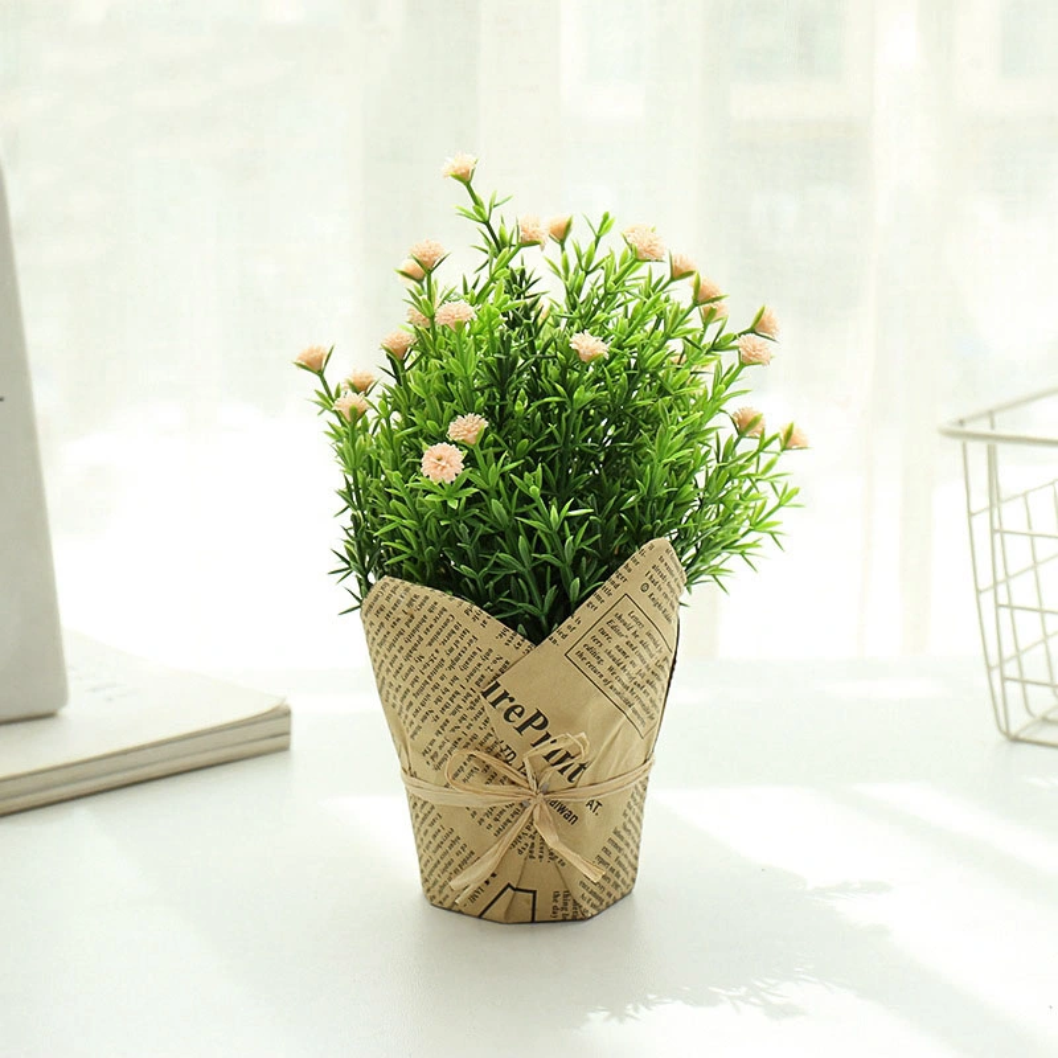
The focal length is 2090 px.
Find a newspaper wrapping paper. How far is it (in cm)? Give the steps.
Location: (523, 716)
Endpoints: (499, 919), (647, 544)
Span in the image = √((647 - 499)² + (919 - 544)²) = 403 px
True span ≈ 11.6 cm
Distance = focal length · true span / span in the image = 2090 · 11.6 / 403 = 60.2 cm
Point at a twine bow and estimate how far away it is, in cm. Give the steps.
Location: (523, 796)
Endpoints: (409, 791), (647, 773)
Span in the image = √((647 - 409)² + (791 - 773)²) = 239 px
True span ≈ 6.9 cm
Distance = focal length · true span / span in the image = 2090 · 6.9 / 239 = 60.3 cm
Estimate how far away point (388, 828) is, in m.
0.701
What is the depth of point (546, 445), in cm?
60.2
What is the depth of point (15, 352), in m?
0.760
